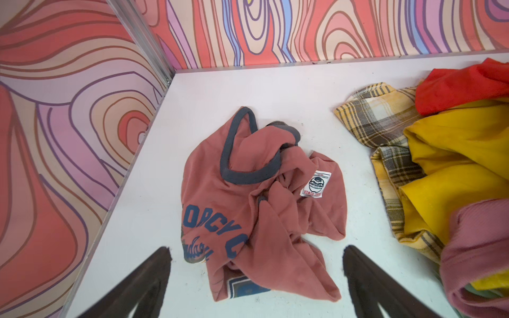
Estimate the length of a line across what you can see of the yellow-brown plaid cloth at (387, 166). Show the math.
True size: about 26.5 cm
Opposite edges: (372, 85), (403, 244)
Apparent size = sqrt((403 - 372)^2 + (244 - 85)^2) = 162 px
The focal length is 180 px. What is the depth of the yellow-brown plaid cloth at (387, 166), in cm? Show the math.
Distance = focal length * true size / apparent size = 180 * 26.5 / 162 = 29.4 cm
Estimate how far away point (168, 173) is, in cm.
34.6
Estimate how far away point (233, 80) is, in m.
0.443
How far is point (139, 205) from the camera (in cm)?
32.2
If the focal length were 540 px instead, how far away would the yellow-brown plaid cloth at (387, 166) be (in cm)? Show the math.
Distance = focal length * true size / apparent size = 540 * 26.5 / 162 = 88.3 cm
